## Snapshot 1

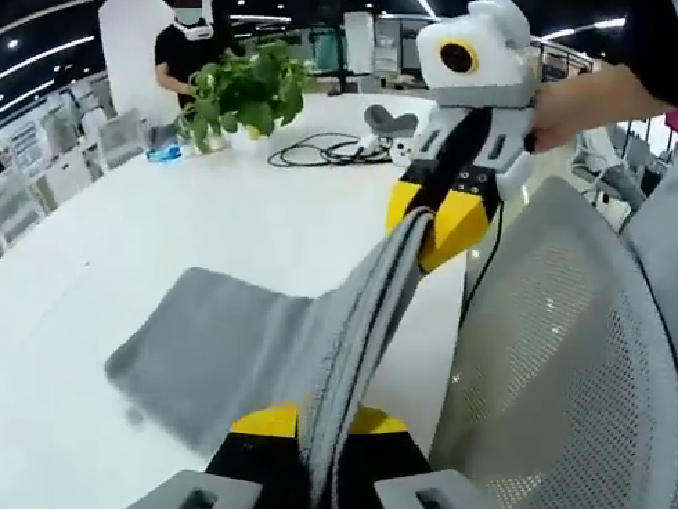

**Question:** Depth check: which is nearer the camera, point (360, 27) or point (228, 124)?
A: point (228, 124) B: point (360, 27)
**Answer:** A

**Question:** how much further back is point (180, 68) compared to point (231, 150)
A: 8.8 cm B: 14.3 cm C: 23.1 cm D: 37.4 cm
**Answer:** D

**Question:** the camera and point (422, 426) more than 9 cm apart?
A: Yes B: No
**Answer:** A

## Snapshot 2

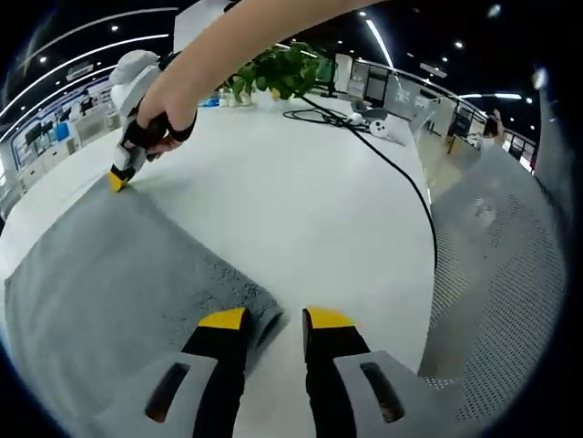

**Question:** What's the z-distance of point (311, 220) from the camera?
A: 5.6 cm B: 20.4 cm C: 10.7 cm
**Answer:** B

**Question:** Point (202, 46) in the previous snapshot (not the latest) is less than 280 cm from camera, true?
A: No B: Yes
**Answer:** B

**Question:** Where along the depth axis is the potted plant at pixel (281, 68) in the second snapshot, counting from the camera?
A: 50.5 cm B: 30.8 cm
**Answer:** A

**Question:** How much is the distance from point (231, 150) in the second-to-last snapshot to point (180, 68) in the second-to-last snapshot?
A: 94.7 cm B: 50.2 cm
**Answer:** A

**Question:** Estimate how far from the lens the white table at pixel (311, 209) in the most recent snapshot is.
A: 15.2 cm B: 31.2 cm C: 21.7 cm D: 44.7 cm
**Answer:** C

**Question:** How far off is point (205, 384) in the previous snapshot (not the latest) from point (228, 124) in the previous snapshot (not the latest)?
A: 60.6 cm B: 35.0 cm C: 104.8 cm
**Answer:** A

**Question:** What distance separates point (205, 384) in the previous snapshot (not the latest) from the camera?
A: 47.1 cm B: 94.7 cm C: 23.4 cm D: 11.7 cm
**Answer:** C

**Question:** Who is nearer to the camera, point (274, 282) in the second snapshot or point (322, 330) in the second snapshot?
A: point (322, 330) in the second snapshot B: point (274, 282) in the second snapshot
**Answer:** A

